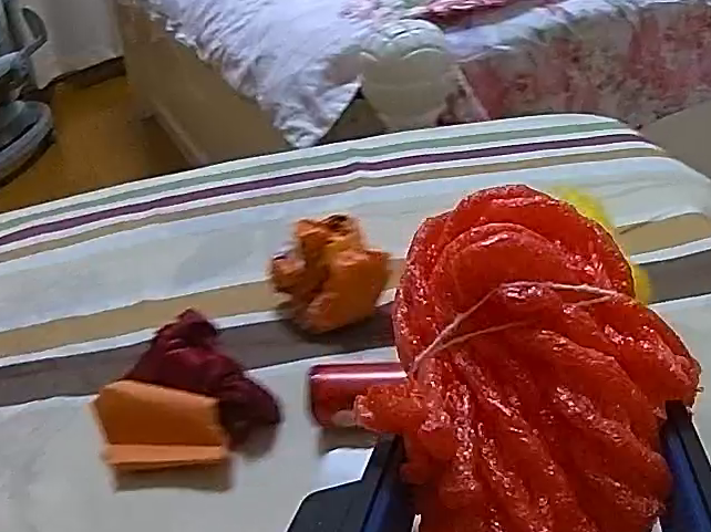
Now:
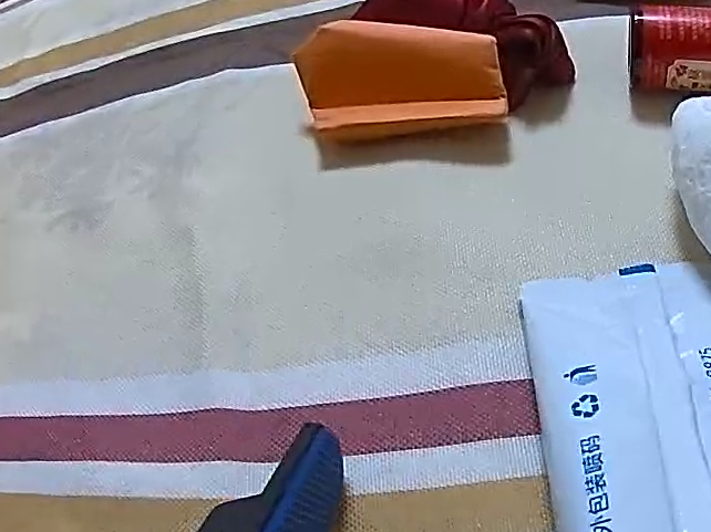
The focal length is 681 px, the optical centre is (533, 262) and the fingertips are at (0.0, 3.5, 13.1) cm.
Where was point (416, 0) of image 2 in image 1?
[172, 361]
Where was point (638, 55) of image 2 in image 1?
[314, 406]
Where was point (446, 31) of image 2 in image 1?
[185, 394]
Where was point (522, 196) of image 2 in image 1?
[234, 517]
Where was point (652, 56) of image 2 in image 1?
[322, 408]
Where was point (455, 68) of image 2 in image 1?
[191, 423]
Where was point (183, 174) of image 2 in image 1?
[30, 482]
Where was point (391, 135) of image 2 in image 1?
[156, 468]
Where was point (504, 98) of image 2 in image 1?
[225, 444]
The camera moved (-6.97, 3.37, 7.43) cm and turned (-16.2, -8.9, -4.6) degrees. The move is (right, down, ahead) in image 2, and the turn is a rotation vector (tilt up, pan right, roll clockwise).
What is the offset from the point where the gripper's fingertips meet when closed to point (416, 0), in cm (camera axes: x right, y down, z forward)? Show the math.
In image 1: (172, 361)
Lens distortion: too large to triangulate
Estimated depth ≈ 17.9 cm
Right of the camera ≈ -3.3 cm
Down from the camera ≈ -7.3 cm
Offset = (right, down, depth) - fingertips = (-3.3, -7.3, 17.9) - (0.0, 3.5, 13.1) = (-3.3, -10.8, 4.8) cm
Between the fingers? no
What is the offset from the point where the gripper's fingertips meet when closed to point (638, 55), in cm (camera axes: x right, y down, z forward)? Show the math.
In image 1: (314, 406)
Lens distortion: too large to triangulate
Estimated depth ≈ 16.9 cm
Right of the camera ≈ 2.7 cm
Down from the camera ≈ -5.3 cm
Offset = (right, down, depth) - fingertips = (2.7, -5.3, 16.9) - (0.0, 3.5, 13.1) = (2.7, -8.8, 3.8) cm
Between the fingers? no
